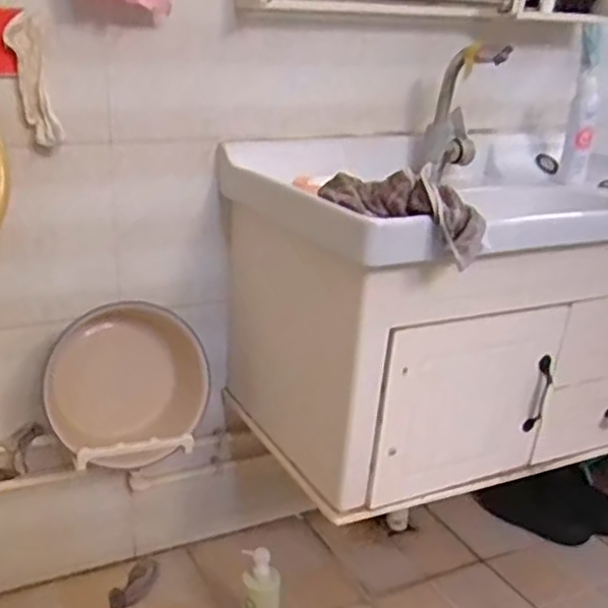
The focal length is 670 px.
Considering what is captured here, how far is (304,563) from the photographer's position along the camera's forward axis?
1424 millimetres

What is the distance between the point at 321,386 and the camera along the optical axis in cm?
104.7

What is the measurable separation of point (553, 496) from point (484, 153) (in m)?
0.821

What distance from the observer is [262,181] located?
104.4 centimetres

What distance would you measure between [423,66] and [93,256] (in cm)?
70.8

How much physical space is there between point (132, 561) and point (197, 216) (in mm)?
757

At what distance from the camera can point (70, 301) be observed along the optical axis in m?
1.136

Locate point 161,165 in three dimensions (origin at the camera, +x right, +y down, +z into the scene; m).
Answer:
(-0.241, -0.229, 1.132)

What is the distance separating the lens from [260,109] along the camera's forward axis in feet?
4.012

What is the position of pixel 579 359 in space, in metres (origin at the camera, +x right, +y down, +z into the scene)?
(0.451, 0.097, 1.164)

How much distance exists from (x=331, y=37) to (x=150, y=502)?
95.8 centimetres

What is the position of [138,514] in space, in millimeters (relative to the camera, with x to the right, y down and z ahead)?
(-354, 452, 1368)

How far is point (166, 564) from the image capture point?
1440mm

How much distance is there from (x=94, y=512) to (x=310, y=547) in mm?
498

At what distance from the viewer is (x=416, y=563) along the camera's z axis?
58.61 inches

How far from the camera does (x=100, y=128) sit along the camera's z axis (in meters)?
1.119

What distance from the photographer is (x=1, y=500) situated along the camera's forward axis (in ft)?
3.982

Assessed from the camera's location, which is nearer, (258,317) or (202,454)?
(258,317)

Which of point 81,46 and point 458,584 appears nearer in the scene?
point 81,46

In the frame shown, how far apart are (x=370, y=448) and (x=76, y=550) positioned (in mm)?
739

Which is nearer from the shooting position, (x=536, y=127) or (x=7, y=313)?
(x=7, y=313)

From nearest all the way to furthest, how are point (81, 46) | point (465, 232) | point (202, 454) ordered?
point (465, 232) → point (81, 46) → point (202, 454)

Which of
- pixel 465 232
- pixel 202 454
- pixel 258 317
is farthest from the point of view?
pixel 202 454
